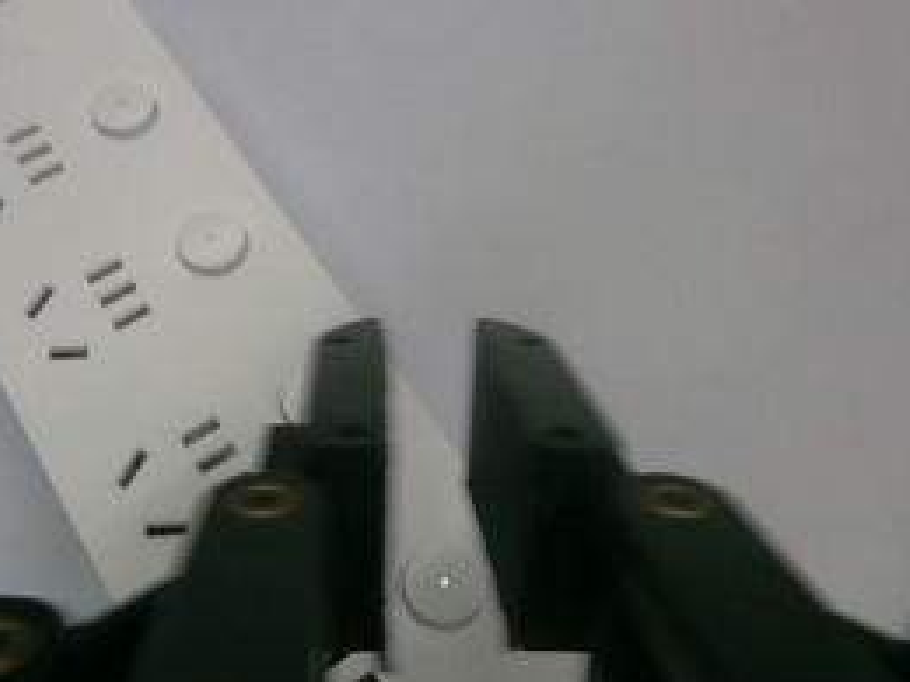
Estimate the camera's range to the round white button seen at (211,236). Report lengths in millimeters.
162 mm
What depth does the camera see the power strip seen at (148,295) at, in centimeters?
16 cm
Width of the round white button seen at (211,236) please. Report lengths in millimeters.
14 mm
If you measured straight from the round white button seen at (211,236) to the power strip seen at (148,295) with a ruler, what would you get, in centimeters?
2 cm
